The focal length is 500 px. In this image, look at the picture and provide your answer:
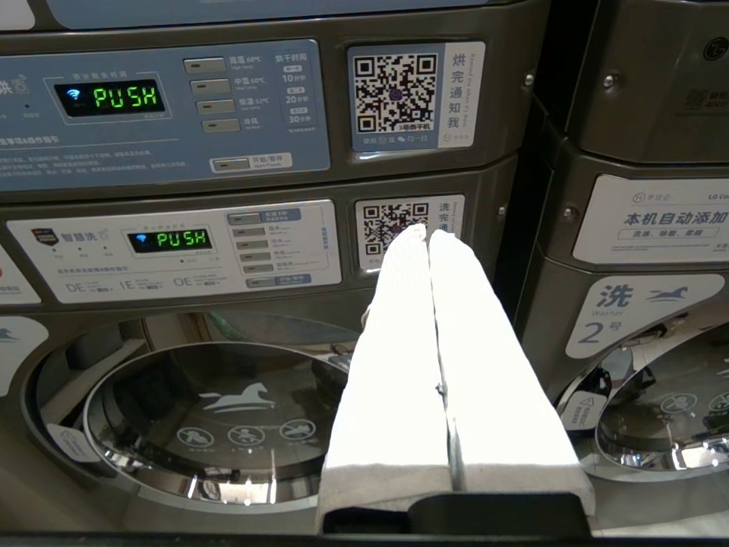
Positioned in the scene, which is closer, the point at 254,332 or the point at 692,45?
the point at 692,45

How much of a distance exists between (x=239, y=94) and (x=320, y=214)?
0.417ft

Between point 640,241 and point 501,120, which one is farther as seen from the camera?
point 640,241

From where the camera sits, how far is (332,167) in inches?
16.64

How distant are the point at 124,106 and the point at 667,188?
47.1 cm

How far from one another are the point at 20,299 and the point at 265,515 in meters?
0.622

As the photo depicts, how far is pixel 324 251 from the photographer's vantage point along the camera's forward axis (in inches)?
19.20

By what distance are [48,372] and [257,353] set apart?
0.862 feet

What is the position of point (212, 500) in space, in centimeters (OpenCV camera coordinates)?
(-25.7, 38.5, 84.9)

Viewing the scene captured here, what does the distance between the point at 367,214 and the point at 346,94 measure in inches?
4.64

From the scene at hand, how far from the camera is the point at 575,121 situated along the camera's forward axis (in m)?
0.451

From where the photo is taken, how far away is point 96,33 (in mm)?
336

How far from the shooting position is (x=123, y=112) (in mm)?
374

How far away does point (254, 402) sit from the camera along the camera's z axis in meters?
0.700

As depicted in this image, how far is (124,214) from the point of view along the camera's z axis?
44.1cm

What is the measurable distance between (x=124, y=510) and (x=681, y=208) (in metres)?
1.018

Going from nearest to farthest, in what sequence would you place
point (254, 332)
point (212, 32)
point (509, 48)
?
point (212, 32) → point (509, 48) → point (254, 332)

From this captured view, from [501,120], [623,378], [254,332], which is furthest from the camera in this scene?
[623,378]

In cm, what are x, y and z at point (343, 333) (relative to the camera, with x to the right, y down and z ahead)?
(-2.3, 7.0, 58.8)

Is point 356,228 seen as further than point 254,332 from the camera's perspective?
No

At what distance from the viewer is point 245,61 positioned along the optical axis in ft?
1.158

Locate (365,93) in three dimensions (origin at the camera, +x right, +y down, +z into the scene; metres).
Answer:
(0.002, -0.138, 0.382)

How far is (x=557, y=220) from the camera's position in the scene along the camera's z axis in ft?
1.694
